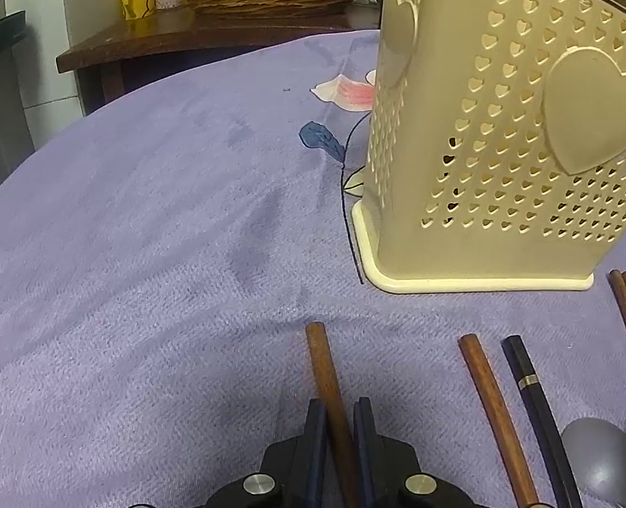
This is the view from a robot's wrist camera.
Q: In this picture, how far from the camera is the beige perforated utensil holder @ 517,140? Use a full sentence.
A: The distance between the lens and the beige perforated utensil holder @ 517,140 is 0.112 m.
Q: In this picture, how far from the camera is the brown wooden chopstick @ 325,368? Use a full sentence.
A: The distance between the lens and the brown wooden chopstick @ 325,368 is 0.132 m.
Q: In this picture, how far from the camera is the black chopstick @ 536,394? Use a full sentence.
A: The distance between the lens and the black chopstick @ 536,394 is 0.124 m.
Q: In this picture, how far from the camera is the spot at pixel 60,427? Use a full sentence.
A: The distance between the lens and the spot at pixel 60,427 is 0.111 m.
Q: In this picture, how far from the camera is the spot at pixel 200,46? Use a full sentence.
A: The distance between the lens and the spot at pixel 200,46 is 0.591 m.
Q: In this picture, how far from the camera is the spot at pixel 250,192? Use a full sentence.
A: The distance between the lens and the spot at pixel 250,192 is 0.205 m.
